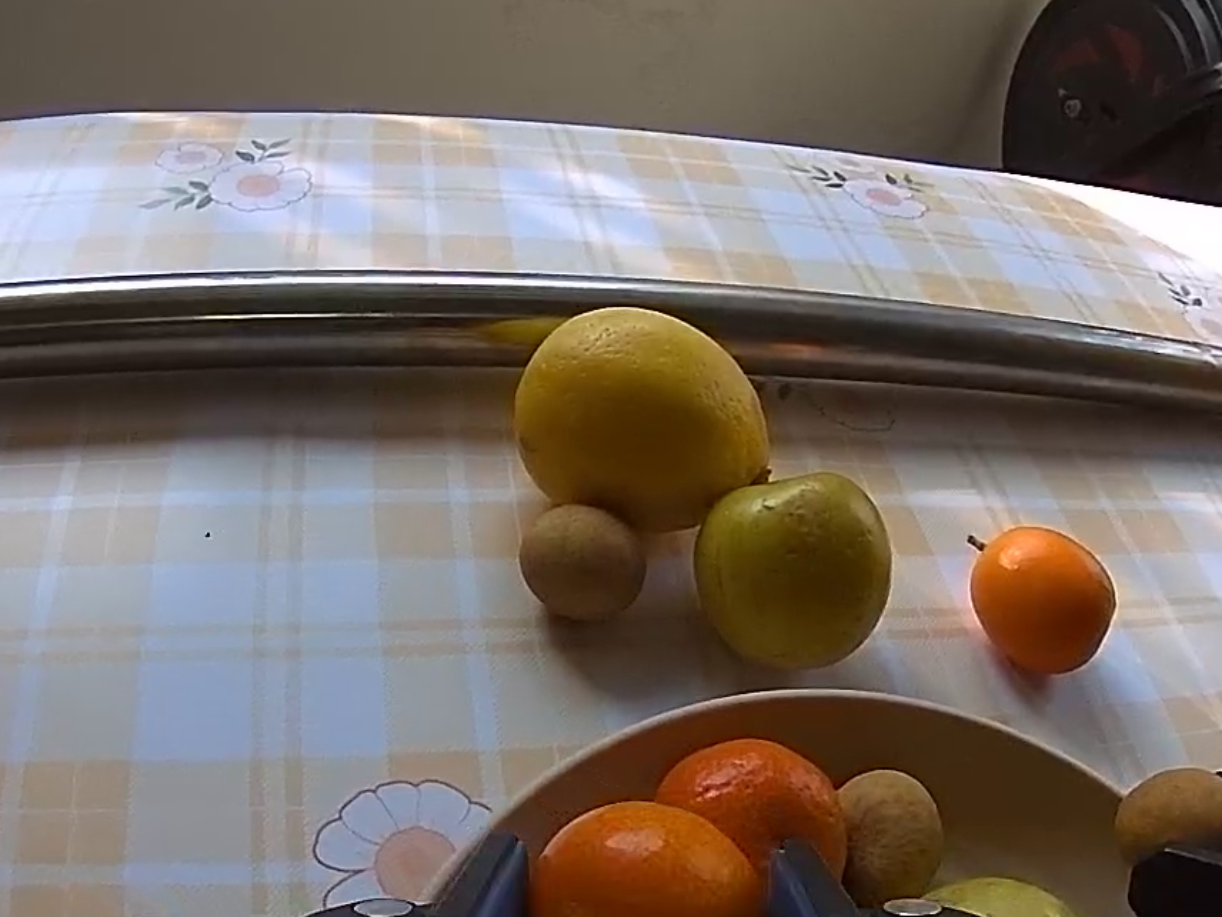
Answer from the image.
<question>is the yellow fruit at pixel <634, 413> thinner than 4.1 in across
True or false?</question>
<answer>True.</answer>
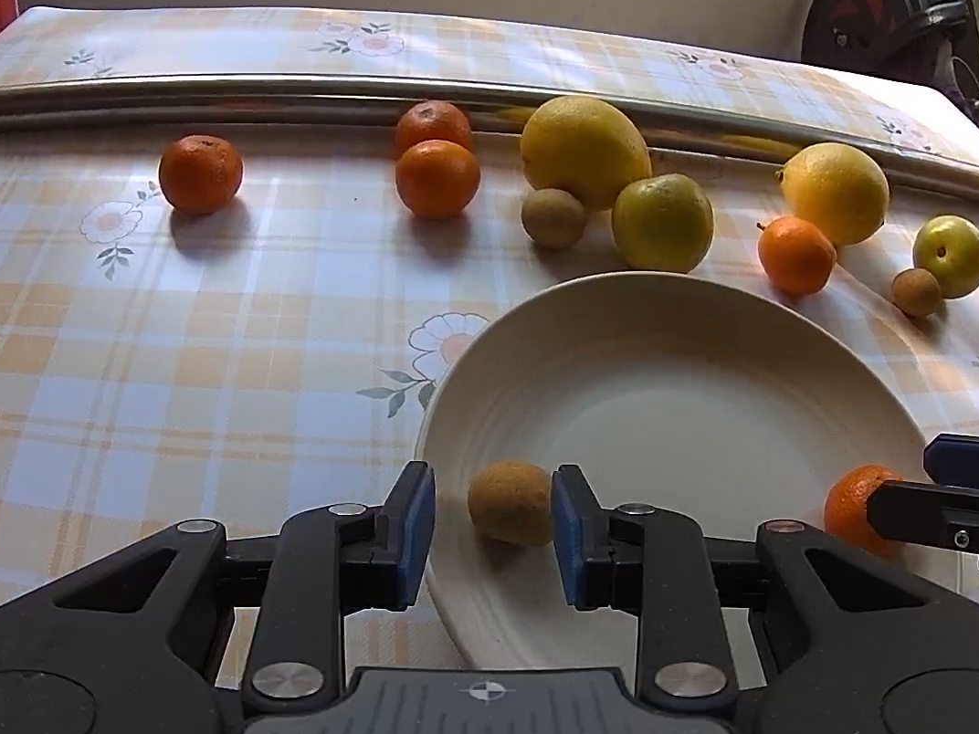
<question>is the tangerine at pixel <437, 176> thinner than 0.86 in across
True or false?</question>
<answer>False.</answer>
